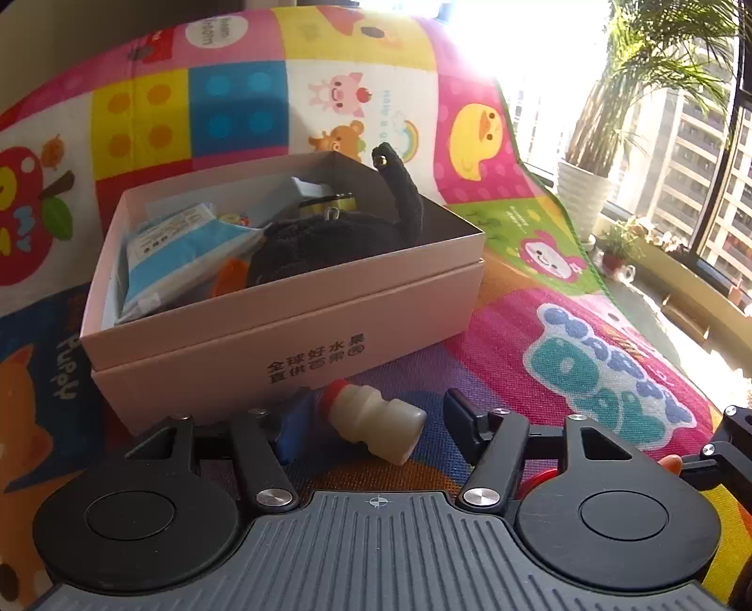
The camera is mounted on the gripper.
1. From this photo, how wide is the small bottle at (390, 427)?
roughly 2 cm
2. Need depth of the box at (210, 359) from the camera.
roughly 13 cm
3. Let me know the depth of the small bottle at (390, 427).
roughly 14 cm
